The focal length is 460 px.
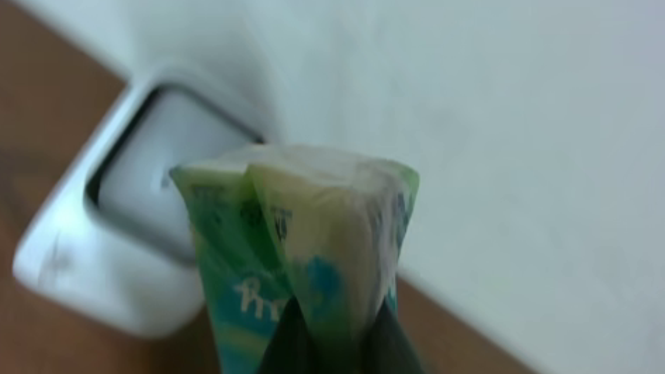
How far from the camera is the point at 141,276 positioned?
227 mm

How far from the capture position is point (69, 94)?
0.957 ft

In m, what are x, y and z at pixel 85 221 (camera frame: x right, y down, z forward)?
(-0.115, 0.016, 0.210)

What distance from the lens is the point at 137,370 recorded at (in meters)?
0.258

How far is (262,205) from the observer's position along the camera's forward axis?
9.0 centimetres

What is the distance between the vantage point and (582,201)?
30.9 cm

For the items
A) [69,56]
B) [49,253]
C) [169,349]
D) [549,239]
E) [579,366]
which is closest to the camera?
[49,253]

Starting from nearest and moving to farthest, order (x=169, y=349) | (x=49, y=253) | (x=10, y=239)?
1. (x=49, y=253)
2. (x=10, y=239)
3. (x=169, y=349)

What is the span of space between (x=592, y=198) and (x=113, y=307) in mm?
303

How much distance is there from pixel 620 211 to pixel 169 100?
0.296 meters

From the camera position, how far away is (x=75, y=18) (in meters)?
0.296

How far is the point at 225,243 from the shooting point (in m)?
0.099

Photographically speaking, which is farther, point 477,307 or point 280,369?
point 477,307

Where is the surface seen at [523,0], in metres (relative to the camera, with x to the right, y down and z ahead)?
(0.094, -0.092, 0.221)

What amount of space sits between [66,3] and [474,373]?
0.453 meters

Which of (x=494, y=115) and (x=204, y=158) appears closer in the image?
(x=204, y=158)

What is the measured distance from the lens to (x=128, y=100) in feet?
0.746

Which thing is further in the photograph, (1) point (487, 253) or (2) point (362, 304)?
(1) point (487, 253)

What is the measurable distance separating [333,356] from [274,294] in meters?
0.022

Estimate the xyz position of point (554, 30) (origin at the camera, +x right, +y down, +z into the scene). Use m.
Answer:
(0.113, -0.080, 0.229)

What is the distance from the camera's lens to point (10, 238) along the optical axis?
9.51 inches

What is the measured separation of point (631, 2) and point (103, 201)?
268 mm

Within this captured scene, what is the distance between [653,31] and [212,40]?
9.47 inches
